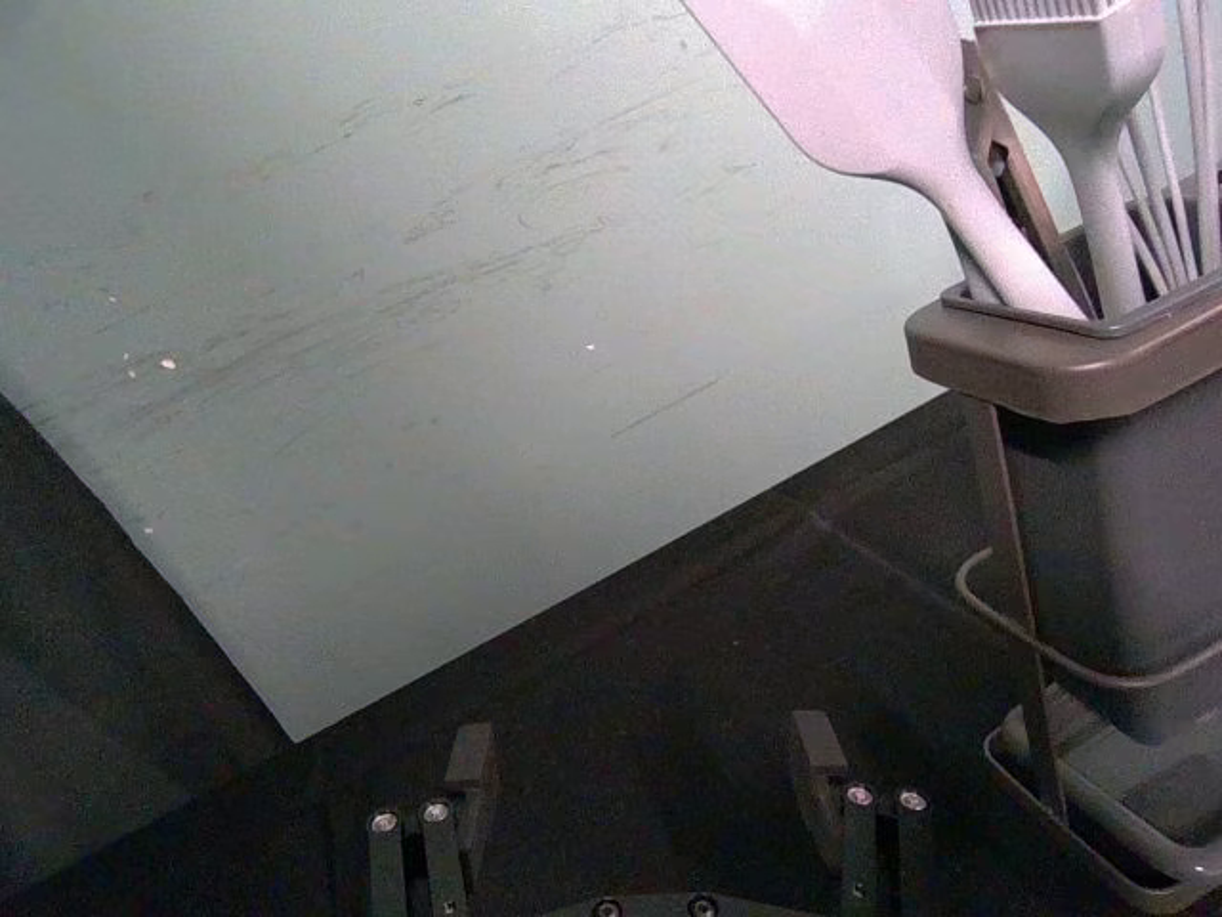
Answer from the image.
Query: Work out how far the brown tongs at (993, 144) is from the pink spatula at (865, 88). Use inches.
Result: 1.6 inches
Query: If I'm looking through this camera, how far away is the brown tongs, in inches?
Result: 7.1 inches
